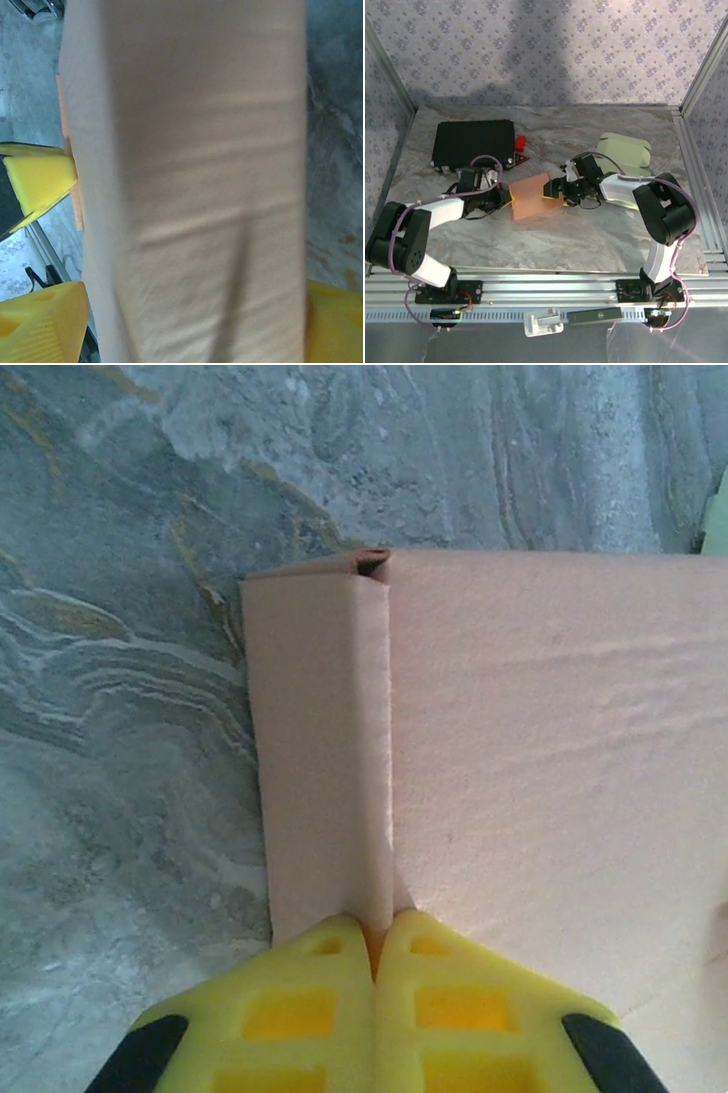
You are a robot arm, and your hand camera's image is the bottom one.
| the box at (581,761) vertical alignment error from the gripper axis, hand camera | 1.8 cm up |
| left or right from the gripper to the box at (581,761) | right |
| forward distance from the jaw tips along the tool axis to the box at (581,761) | 3.1 cm |
